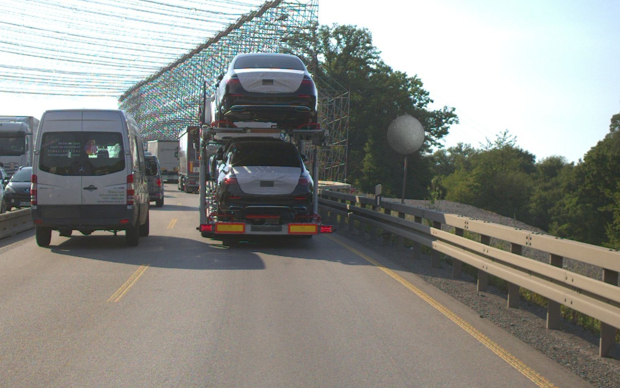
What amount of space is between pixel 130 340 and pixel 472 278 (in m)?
8.77

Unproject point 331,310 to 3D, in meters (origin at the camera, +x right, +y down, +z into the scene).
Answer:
(0.23, 1.26, 14.26)

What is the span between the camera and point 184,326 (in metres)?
12.6

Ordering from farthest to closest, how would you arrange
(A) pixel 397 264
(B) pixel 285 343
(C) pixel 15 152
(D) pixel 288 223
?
(C) pixel 15 152 → (D) pixel 288 223 → (A) pixel 397 264 → (B) pixel 285 343

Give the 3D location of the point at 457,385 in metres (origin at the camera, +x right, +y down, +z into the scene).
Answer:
(1.07, 1.37, 9.45)

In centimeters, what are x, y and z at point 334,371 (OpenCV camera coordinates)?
(19, 135, 1002)

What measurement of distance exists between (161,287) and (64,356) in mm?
5996

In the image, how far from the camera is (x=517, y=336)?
12252 millimetres

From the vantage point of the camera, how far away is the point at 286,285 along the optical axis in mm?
16933

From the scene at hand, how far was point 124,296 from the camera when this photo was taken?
15410 millimetres

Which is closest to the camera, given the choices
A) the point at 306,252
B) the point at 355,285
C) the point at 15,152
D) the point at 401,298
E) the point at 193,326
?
the point at 193,326

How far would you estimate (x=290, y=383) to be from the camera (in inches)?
367

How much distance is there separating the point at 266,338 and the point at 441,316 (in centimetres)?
272

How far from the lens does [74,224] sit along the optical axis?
23.7 m

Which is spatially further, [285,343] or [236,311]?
[236,311]

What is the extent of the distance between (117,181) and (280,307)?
32.7ft

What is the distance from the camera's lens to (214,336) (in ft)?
39.3

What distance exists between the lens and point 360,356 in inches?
424

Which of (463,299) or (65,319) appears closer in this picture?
(65,319)

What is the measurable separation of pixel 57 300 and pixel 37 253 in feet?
26.0

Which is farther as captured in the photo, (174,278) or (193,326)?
(174,278)

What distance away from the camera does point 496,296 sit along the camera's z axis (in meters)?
16.5

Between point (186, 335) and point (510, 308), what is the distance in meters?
4.56
